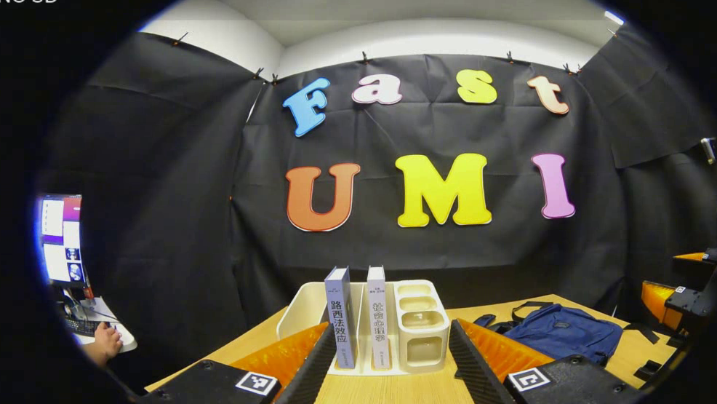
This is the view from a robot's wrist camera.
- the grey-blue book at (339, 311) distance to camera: 35.6 cm
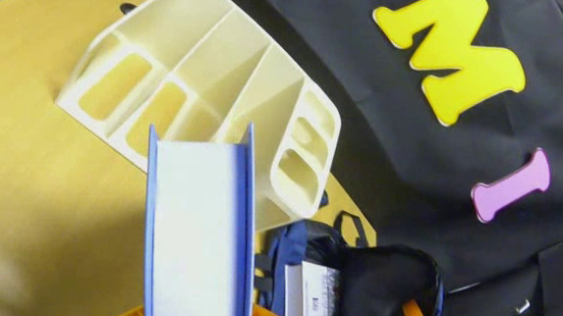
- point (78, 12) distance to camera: 36.3 cm
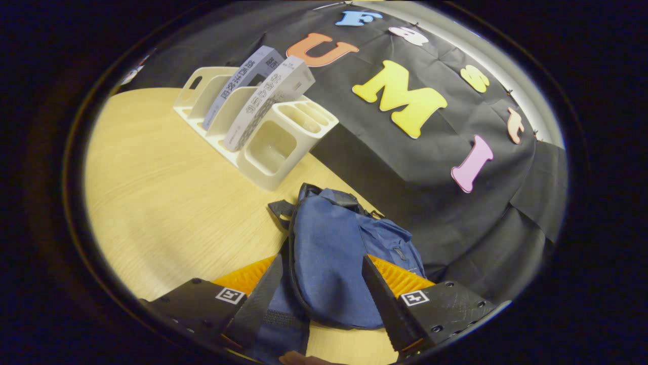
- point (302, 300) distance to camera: 12.8 cm
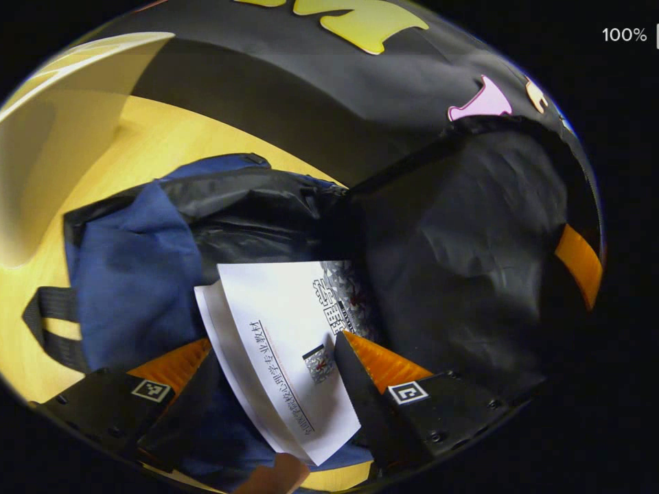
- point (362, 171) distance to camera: 50.3 cm
